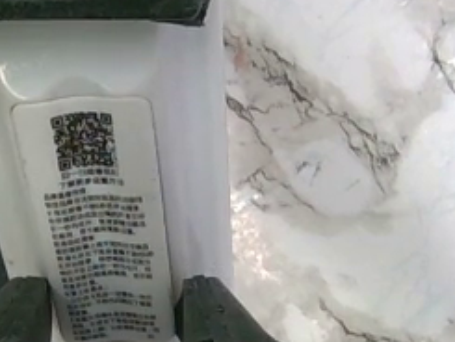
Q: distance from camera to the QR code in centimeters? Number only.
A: 12.7
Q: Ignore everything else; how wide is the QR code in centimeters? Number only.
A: 1.0
